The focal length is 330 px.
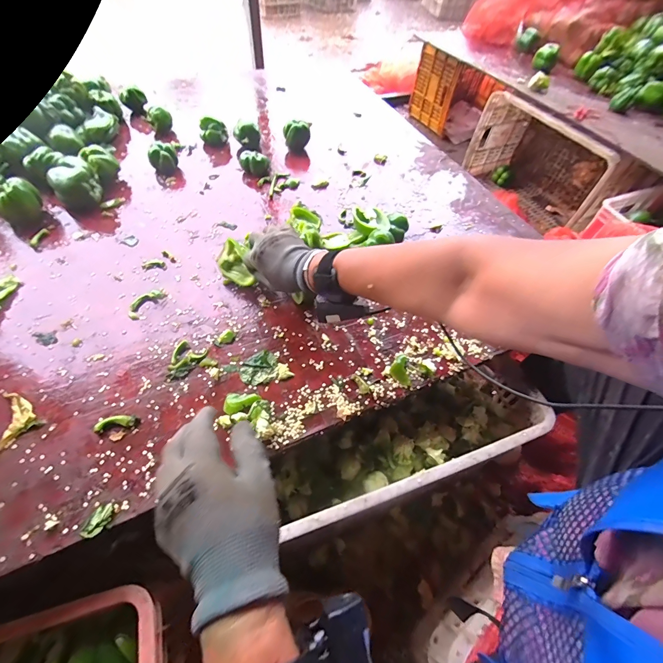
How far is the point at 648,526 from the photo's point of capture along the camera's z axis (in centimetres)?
14.7

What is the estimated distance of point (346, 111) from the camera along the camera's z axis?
96.9 centimetres

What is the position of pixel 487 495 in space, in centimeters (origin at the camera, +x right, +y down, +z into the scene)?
(33.0, 34.7, 69.6)

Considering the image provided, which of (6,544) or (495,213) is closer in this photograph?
(6,544)

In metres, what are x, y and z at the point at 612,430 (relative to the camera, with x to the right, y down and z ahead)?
(0.354, 0.124, 0.414)

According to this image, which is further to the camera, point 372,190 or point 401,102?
point 401,102

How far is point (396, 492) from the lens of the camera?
1.472 ft

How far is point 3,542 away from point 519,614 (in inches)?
19.95

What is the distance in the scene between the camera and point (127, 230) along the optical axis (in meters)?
0.621

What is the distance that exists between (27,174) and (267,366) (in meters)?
0.660

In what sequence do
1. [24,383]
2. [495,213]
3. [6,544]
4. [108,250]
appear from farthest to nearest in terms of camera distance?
[495,213]
[108,250]
[24,383]
[6,544]

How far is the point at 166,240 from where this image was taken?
2.003 feet

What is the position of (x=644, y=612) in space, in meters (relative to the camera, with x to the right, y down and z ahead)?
(0.168, 0.150, 0.176)

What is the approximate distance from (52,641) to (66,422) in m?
0.247

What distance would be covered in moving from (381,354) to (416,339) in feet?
0.216

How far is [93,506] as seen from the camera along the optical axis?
14.63 inches

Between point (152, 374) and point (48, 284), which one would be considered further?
point (48, 284)

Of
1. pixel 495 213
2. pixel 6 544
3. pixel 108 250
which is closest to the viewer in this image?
pixel 6 544

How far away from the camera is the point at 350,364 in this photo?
1.613ft

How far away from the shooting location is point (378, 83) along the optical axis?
6.054 feet

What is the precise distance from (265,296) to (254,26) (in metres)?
1.266

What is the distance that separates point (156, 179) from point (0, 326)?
405 mm

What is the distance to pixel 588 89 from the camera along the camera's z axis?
1.204 m
